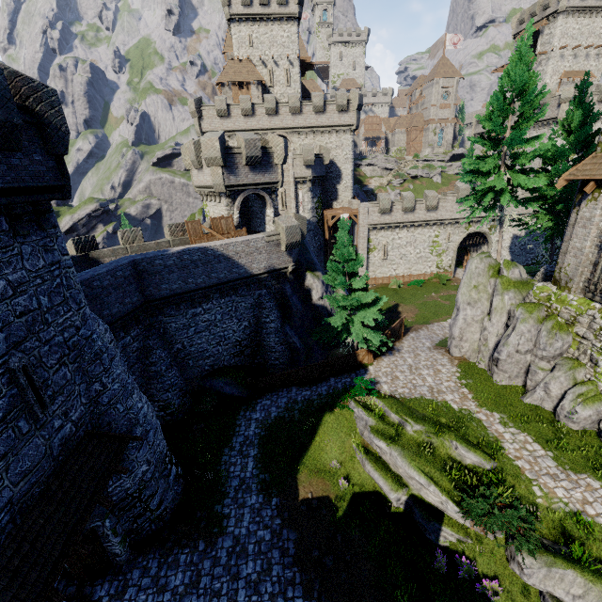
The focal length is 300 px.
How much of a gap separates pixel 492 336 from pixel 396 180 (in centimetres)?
5767

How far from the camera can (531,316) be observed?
1653 cm

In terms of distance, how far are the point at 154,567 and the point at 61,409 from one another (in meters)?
7.90

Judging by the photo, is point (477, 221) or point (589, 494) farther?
point (477, 221)

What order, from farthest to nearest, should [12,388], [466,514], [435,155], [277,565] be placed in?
[435,155]
[277,565]
[466,514]
[12,388]

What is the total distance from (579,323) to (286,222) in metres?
17.6

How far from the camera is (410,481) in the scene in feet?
43.2

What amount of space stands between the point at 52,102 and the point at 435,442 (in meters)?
19.2

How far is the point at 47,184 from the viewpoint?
9.09 meters

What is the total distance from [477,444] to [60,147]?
1980 cm

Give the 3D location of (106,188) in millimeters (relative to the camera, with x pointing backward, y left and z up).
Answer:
(-79688, 51423, 29758)

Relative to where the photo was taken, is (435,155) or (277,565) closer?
(277,565)

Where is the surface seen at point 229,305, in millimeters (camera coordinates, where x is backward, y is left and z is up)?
(-21438, 5058, -301)

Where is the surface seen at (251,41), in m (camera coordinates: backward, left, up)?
(-44.81, 7.35, 38.58)

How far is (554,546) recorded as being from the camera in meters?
10.3

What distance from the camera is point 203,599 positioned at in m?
11.1

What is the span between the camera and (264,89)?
4741cm

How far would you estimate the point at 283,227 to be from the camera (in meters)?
21.0

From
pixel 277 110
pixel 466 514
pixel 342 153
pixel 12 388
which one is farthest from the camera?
pixel 342 153

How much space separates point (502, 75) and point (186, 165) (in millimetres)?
22861

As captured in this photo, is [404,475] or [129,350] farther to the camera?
[129,350]

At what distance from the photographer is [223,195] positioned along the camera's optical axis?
23.1 metres

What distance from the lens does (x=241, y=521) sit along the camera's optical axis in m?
13.5
